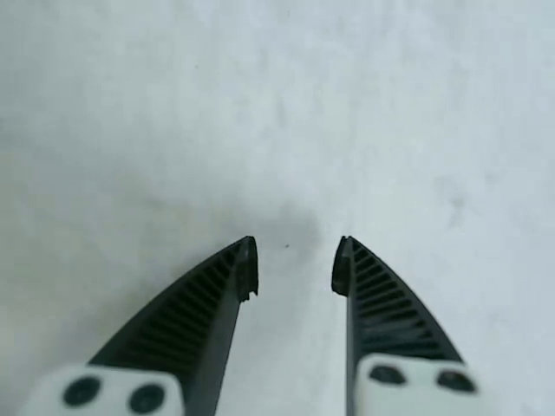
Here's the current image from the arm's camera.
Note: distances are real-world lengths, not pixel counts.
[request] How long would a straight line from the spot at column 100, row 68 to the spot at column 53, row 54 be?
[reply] 1.3cm.
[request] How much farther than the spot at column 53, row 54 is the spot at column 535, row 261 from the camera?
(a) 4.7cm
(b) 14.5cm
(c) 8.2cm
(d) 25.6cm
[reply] a
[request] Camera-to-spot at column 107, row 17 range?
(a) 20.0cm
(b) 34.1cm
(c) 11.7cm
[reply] c
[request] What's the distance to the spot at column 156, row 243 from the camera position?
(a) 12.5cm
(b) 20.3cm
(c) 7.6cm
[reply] a
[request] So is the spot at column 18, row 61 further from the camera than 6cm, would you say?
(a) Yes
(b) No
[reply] a
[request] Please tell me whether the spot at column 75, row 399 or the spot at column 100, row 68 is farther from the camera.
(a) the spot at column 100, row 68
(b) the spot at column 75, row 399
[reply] a
